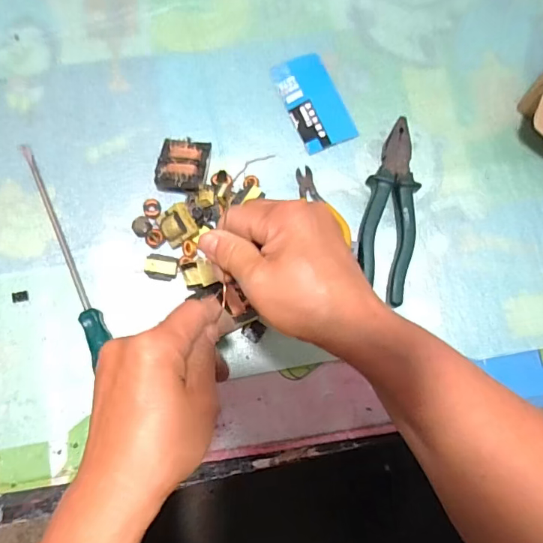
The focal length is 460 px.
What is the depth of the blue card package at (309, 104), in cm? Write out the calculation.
Opposite edges: (291, 59), (334, 145)
Physical span parallel to the image plane ≈ 10.5 cm
Span in the image = √((334 - 291)² + (145 - 59)²) = 96 px
Distance from the camera = focal length · physical span / span in the image = 460 · 10.5 / 96 = 50.3 cm
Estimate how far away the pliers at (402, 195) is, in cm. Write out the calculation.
Opposite edges: (397, 118), (372, 285)
Physical span parallel to the image plane ≈ 17.3 cm
Span in the image = √((397 - 372)² + (285 - 118)²) = 169 px
Distance from the camera = focal length · physical span / span in the image = 460 · 17.3 / 169 = 47.1 cm
